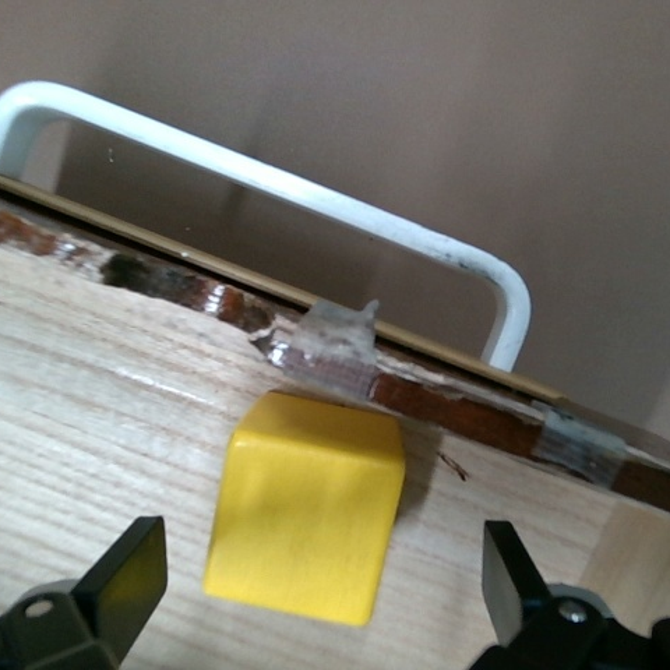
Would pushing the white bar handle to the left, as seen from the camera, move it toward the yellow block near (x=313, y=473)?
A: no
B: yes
A
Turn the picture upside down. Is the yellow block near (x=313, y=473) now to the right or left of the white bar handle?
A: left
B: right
A
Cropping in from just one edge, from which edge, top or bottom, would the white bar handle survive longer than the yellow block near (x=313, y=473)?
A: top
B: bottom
B
